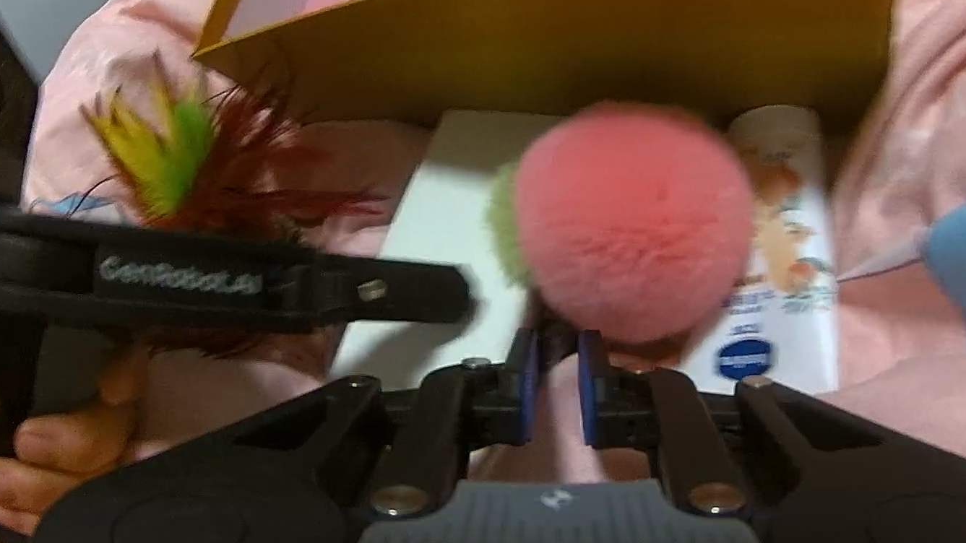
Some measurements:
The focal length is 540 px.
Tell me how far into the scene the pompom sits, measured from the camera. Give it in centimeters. The pompom is at a depth of 15.2 centimetres.
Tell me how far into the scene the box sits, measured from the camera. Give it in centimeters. The box is at a depth of 17.2 centimetres.
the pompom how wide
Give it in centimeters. From the image, the width of the pompom is estimated at 8.1 centimetres.
